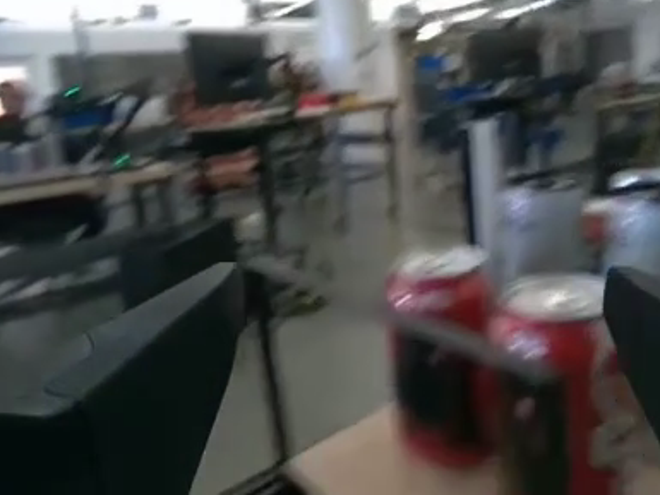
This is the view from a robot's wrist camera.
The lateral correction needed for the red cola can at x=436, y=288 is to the right.
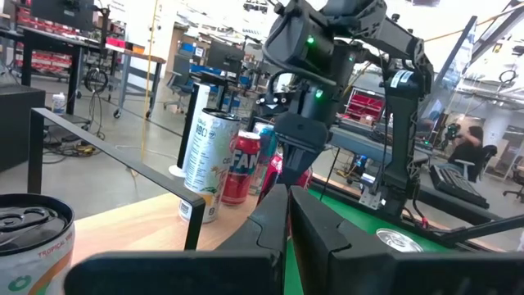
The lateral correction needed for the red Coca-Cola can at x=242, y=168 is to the left.
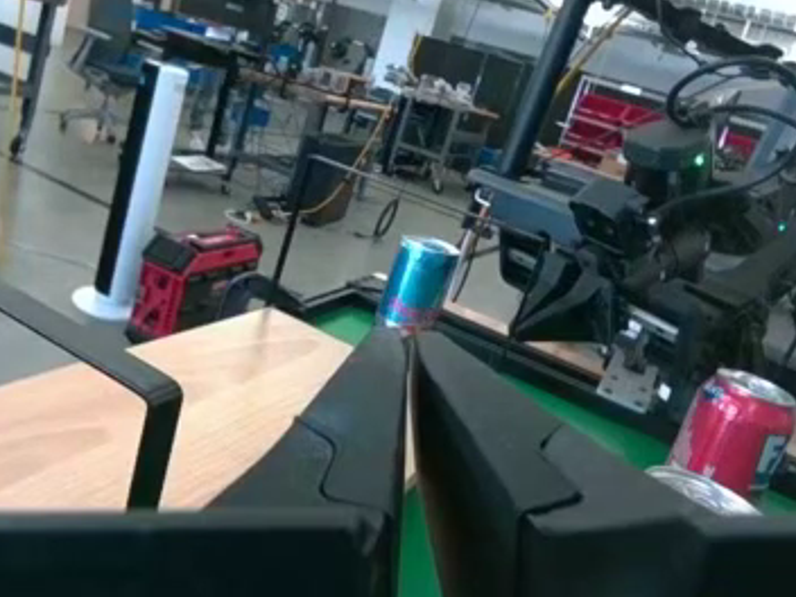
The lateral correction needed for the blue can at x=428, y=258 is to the right.
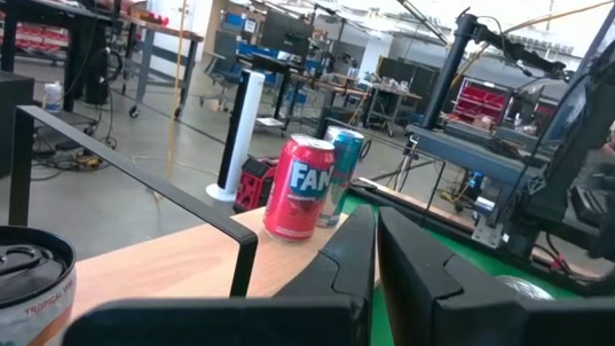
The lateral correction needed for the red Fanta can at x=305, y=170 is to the left.
